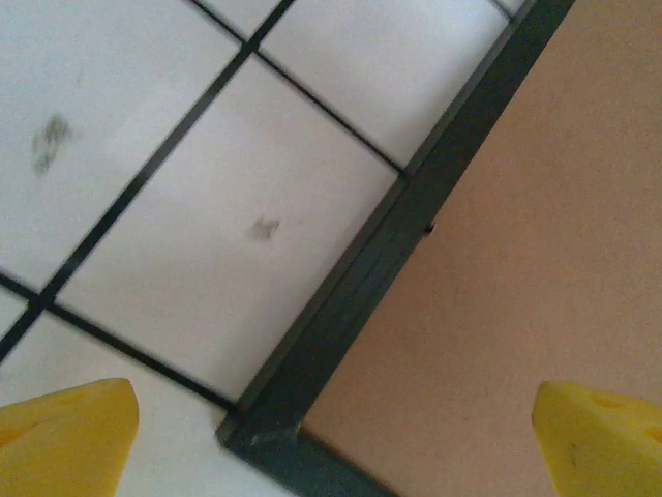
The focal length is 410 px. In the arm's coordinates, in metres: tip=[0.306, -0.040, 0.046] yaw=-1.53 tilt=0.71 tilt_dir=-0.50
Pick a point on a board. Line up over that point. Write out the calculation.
Board: at (517, 269)
Spot straight below the gripper: (287, 375)
Gap right in the image ≈ 0.100 m
Gap up in the image ≈ 0.037 m
Image right, in the arm's axes = (cos(yaw), sin(yaw)) = (cos(-1.53), sin(-1.53)) = (0.041, -0.999)
Image up, in the arm's axes = (-sin(yaw), cos(yaw)) = (0.999, 0.041)
Move = gap right · image right + gap up · image up = 0.100 · (0.041, -0.999) + 0.037 · (0.999, 0.041) = (0.041, -0.098) m
Goal = tip + move = (0.306, -0.040) + (0.041, -0.098) = (0.347, -0.138) m
Length of the move = √(0.041² + (-0.098)²) = 0.106 m
Lined up already (within 0.02 m)? 0.106 ≥ 0.02, so no
